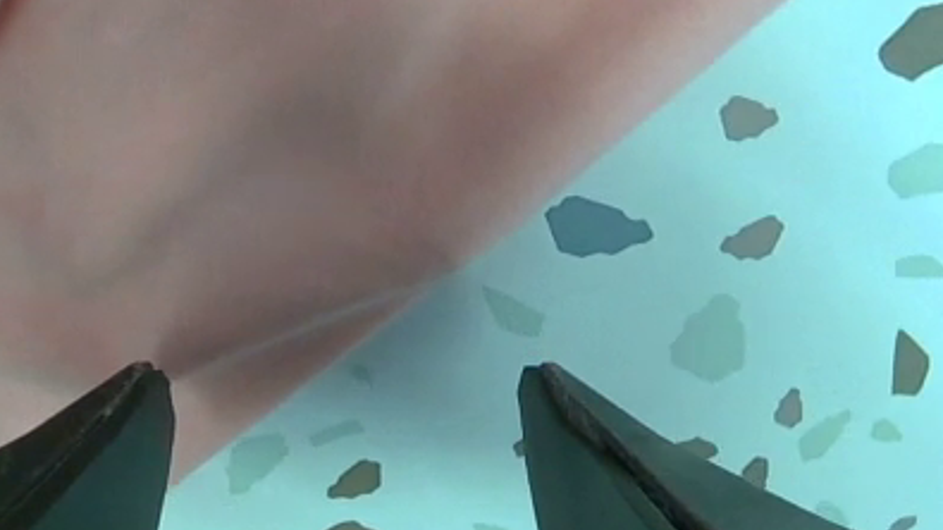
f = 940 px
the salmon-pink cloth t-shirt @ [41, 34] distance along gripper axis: 27 mm.
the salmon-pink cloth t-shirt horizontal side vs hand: Left.
